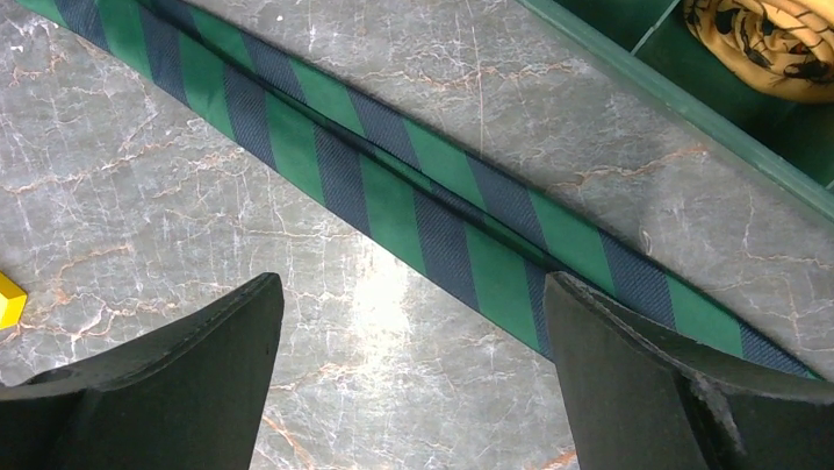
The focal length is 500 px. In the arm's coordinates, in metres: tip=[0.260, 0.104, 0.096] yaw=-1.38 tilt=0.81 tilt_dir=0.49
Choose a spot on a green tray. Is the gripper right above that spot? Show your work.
Green tray: at (832, 150)
Spot straight below the gripper: (468, 241)
Offset right in the image: about 0.111 m
Offset up in the image: about 0.039 m
Image right, in the arm's axes = (cos(yaw), sin(yaw)) = (cos(-1.38), sin(-1.38)) = (0.190, -0.982)
Image up, in the arm's axes = (-sin(yaw), cos(yaw)) = (0.982, 0.190)
Move = offset right * image right + offset up * image up = 0.111 * (0.190, -0.982) + 0.039 * (0.982, 0.190) = (0.059, -0.102) m
Target = tip + move = (0.260, 0.104) + (0.059, -0.102) = (0.319, 0.002) m
Distance to move = sqrt(0.059^2 + (-0.102)^2) = 0.118 m
Lined up (within 0.02 m)? 0.118 >= 0.02, so no
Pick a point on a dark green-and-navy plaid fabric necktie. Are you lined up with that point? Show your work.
Dark green-and-navy plaid fabric necktie: at (462, 222)
Spot straight below the gripper: (468, 241)
Offset right in the image: about -0.003 m
Offset up in the image: about 0.008 m
Image right, in the arm's axes = (cos(yaw), sin(yaw)) = (cos(-1.38), sin(-1.38)) = (0.190, -0.982)
Image up, in the arm's axes = (-sin(yaw), cos(yaw)) = (0.982, 0.190)
Move = offset right * image right + offset up * image up = -0.003 * (0.190, -0.982) + 0.008 * (0.982, 0.190) = (0.007, 0.004) m
Target = tip + move = (0.260, 0.104) + (0.007, 0.004) = (0.267, 0.108) m
Distance to move = sqrt(0.007^2 + 0.004^2) = 0.008 m
Lined up (within 0.02 m)? 0.008 < 0.02, so yes
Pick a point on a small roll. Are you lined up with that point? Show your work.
Small roll: at (798, 11)
Spot straight below the gripper: (468, 241)
Offset right in the image: about 0.098 m
Offset up in the image: about 0.074 m
Image right, in the arm's axes = (cos(yaw), sin(yaw)) = (cos(-1.38), sin(-1.38)) = (0.190, -0.982)
Image up, in the arm's axes = (-sin(yaw), cos(yaw)) = (0.982, 0.190)
Move = offset right * image right + offset up * image up = 0.098 * (0.190, -0.982) + 0.074 * (0.982, 0.190) = (0.091, -0.082) m
Target = tip + move = (0.260, 0.104) + (0.091, -0.082) = (0.351, 0.022) m
Distance to move = sqrt(0.091^2 + (-0.082)^2) = 0.122 m
Lined up (within 0.02 m)? 0.122 >= 0.02, so no
